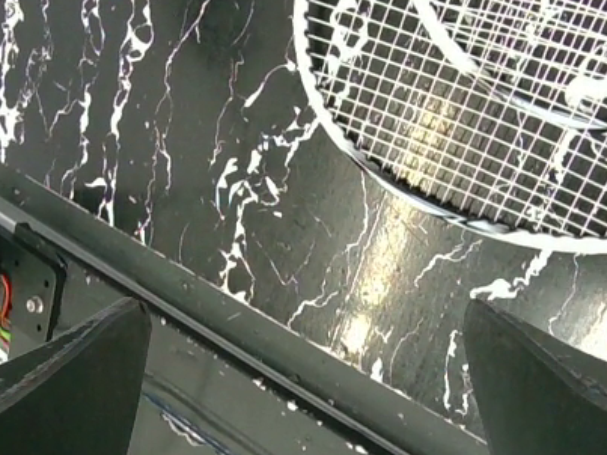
Let me check the distance from the spot at pixel [502, 189] to the spot at pixel [354, 273].
A. 2.0 centimeters B. 9.4 centimeters C. 4.4 centimeters
=> B
In this image, is the spot at pixel [427, 357] over 50 centimeters away from the camera?
A. No B. Yes
=> A
Quick one: the spot at pixel [237, 416] nearer the lens than the spot at pixel [502, 189]?
A. No B. Yes
=> A
Which is the closer of the two, the spot at pixel [125, 315] or the spot at pixel [354, 273]?
A. the spot at pixel [354, 273] B. the spot at pixel [125, 315]
=> B
the depth at the spot at pixel [217, 181]?
A. 18.1 centimeters B. 54.5 centimeters C. 26.2 centimeters D. 37.8 centimeters
=> D
